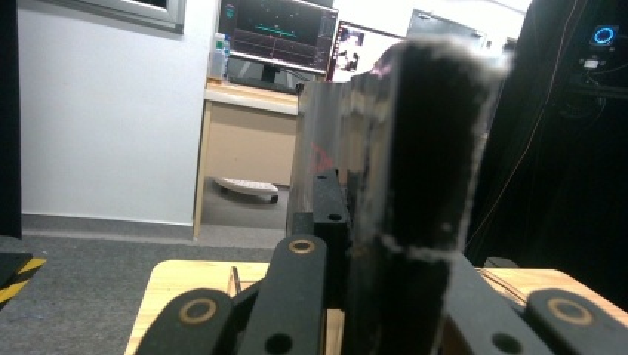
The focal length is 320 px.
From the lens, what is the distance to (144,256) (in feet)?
4.485

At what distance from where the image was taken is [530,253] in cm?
160.0

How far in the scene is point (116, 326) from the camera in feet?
3.361

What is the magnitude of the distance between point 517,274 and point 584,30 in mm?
1144

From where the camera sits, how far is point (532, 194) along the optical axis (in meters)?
1.509

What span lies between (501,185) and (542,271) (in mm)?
935

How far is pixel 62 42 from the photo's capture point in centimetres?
116.0

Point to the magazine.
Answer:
(415, 193)

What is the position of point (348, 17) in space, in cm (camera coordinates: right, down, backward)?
(20.0, -94.5, -188.2)

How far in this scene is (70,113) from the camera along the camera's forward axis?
1.249m

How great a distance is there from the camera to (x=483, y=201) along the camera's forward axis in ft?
5.122

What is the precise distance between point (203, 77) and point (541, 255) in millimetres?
1770

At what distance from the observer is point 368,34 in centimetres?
172.6

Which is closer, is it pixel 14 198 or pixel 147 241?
pixel 14 198

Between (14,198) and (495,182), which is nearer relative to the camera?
(14,198)

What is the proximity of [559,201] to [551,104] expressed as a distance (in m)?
0.469

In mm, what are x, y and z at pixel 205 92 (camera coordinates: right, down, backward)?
(-454, -353, -1328)

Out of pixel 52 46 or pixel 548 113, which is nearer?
pixel 52 46
